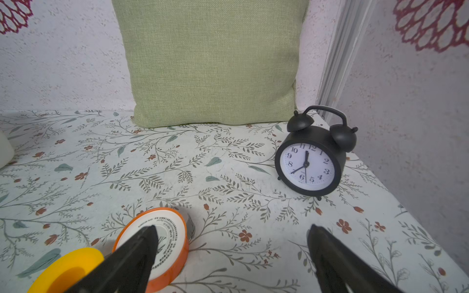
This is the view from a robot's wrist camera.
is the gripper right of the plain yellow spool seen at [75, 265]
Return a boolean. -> true
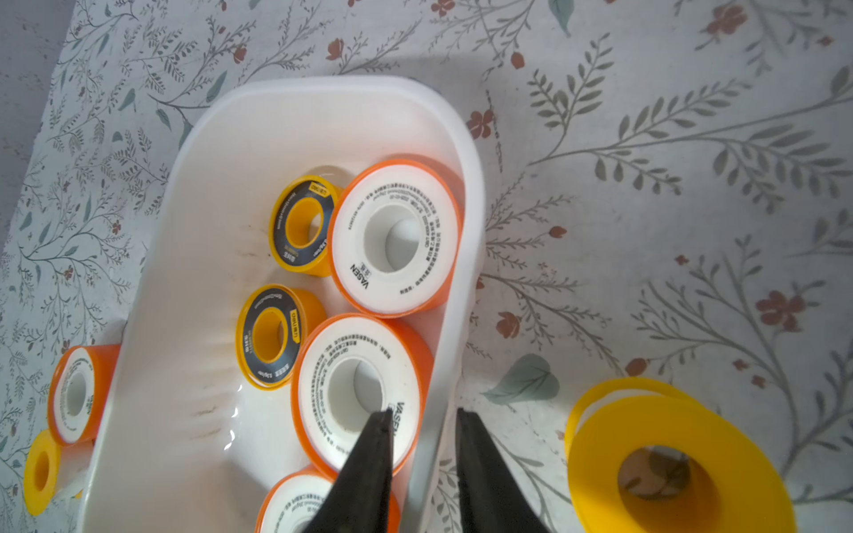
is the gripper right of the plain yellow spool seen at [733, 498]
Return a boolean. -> false
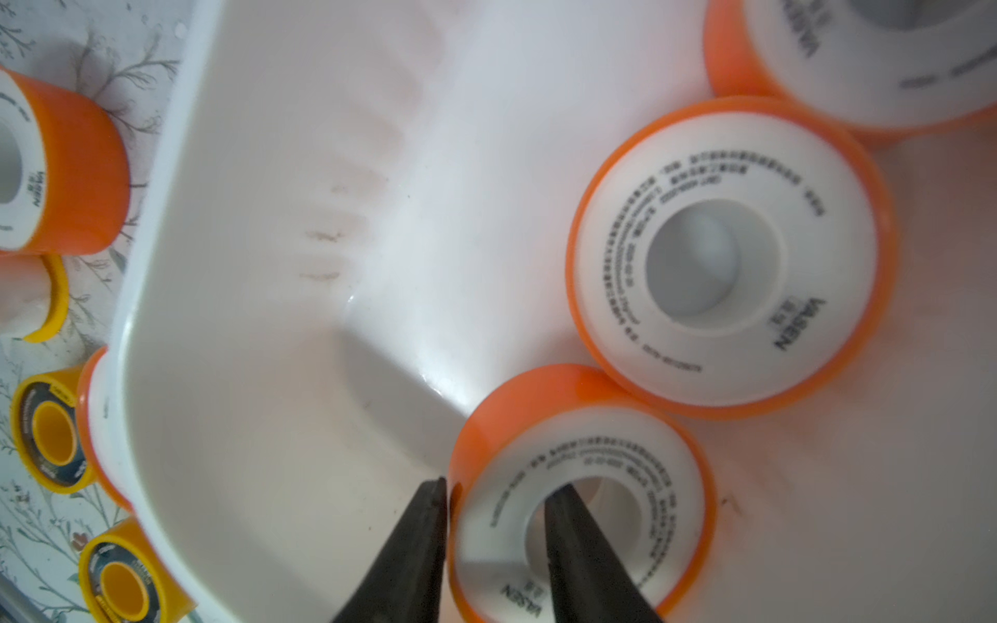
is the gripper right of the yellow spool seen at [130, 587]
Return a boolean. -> true
